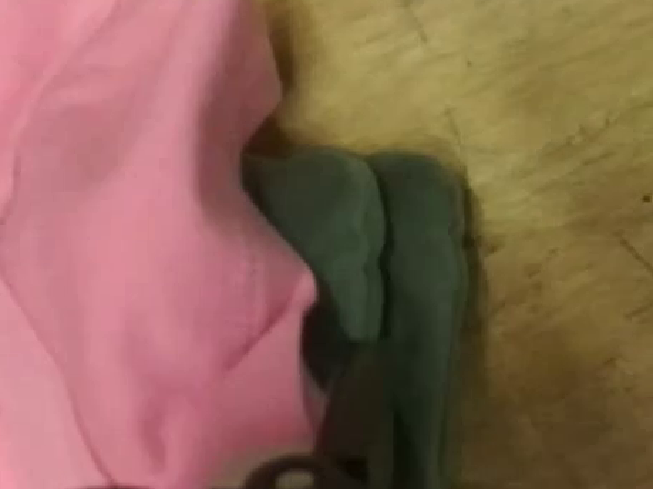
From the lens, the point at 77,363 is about 17 cm away.
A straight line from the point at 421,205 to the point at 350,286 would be 2 cm long.
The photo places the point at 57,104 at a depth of 19 cm.
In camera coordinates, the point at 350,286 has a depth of 18 cm.
